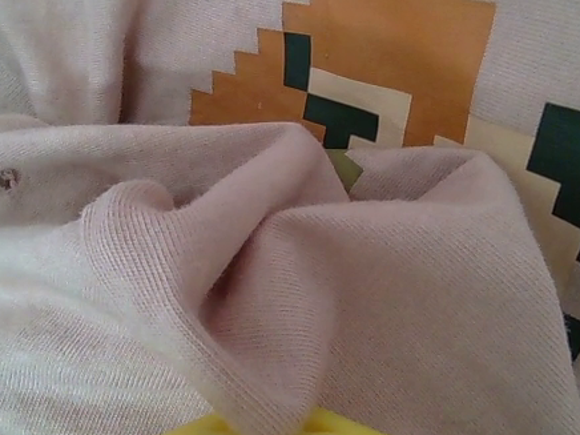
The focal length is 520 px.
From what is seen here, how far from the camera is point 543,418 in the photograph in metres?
0.087

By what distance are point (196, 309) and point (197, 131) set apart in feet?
0.183

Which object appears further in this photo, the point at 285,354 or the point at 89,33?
the point at 89,33

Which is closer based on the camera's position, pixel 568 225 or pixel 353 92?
pixel 568 225

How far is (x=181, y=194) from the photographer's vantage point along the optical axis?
12.7 centimetres

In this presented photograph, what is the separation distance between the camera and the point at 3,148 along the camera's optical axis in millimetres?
137

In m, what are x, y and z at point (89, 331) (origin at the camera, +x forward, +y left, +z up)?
(0.086, 0.034, -0.019)

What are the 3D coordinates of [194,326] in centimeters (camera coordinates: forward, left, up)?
(7.2, 1.3, -1.5)

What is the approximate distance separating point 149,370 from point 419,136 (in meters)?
0.074

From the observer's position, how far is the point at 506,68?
97mm

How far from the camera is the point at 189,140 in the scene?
0.397ft

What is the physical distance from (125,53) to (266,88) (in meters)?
0.042

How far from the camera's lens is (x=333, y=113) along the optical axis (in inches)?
5.07

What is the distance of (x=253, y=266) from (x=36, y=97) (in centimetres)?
10.5

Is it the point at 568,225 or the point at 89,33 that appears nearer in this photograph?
the point at 568,225

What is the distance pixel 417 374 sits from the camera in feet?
0.296

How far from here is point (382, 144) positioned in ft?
0.404
